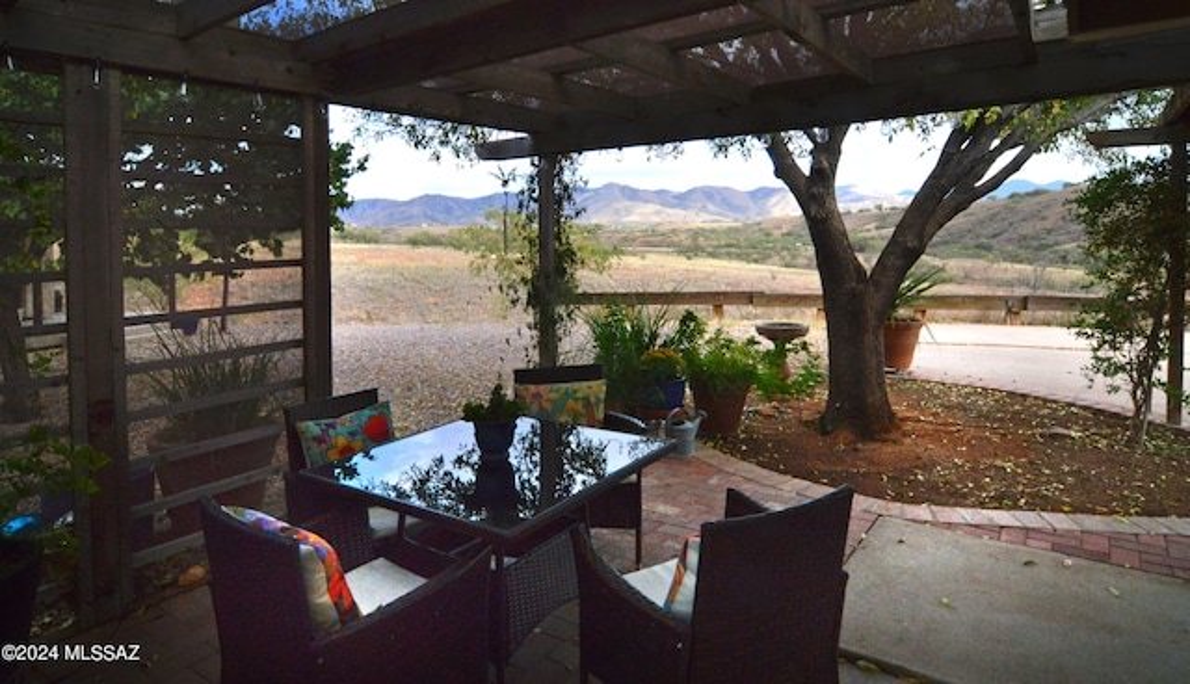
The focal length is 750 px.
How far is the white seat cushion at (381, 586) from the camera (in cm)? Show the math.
Opposite edges: (360, 610), (426, 578)
Actual size ≈ 21.1 cm
Size in the image = √((426 − 360)² + (610 − 578)²) = 73 px
Depth = focal length × actual size / size in the image = 750 × 21.1 / 73 = 216.8 cm
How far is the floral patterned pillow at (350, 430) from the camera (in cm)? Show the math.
Opposite edges: (300, 444), (393, 421)
Actual size ≈ 36.0 cm
Size in the image = √((393 − 300)² + (444 − 421)²) = 96 px
Depth = focal length × actual size / size in the image = 750 × 36.0 / 96 = 281.2 cm
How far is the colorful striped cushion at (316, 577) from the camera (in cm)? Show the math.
Opposite edges: (238, 506), (337, 629)
Actual size ≈ 32.9 cm
Size in the image = √((337 − 238)² + (629 − 506)²) = 158 px
Depth = focal length × actual size / size in the image = 750 × 32.9 / 158 = 156.2 cm
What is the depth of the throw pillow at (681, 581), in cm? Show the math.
Opposite edges: (699, 536), (675, 615)
Actual size ≈ 19.9 cm
Size in the image = √((699 − 675)² + (615 − 536)²) = 83 px
Depth = focal length × actual size / size in the image = 750 × 19.9 / 83 = 179.8 cm
